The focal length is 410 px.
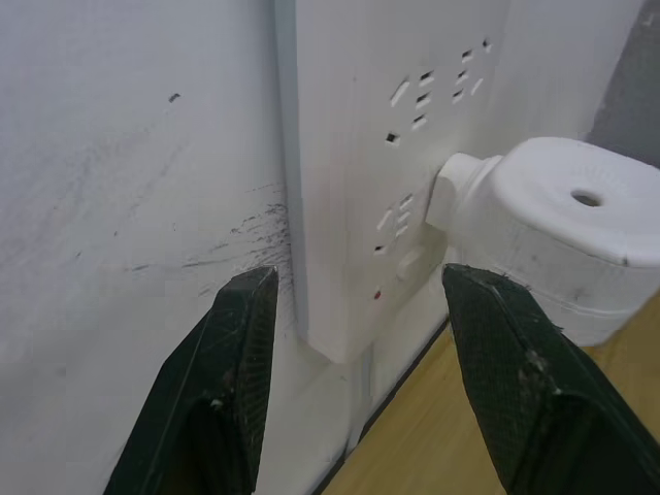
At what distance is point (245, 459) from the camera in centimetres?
6.6

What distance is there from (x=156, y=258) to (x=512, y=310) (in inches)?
3.66

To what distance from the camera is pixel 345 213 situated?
0.433 feet

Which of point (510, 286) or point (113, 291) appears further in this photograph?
point (113, 291)

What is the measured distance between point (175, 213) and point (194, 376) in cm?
6.3

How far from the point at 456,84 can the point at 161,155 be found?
0.335 ft

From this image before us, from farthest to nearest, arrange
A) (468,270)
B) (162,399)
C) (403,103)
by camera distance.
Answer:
1. (403,103)
2. (468,270)
3. (162,399)

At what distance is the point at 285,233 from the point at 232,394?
0.087 m

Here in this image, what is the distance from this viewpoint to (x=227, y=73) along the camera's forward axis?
10.4cm

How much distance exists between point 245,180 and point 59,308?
6.0 cm

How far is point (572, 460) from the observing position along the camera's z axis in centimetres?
6.0

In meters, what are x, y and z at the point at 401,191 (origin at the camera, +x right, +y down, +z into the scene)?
(0.026, -0.020, 0.146)

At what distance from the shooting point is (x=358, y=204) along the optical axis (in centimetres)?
13.3

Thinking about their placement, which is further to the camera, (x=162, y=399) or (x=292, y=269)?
(x=292, y=269)

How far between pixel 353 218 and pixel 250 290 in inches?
2.46

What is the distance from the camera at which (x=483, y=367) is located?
7.7 cm

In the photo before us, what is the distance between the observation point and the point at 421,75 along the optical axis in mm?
124

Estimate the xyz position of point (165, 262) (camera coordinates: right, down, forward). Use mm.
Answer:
(-48, 5, 117)

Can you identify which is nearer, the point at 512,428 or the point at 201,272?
the point at 512,428

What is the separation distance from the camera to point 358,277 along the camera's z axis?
0.153 m

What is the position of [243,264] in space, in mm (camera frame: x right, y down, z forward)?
(-29, 6, 138)

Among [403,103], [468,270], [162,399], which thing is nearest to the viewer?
[162,399]

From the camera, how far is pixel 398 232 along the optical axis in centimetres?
16.0
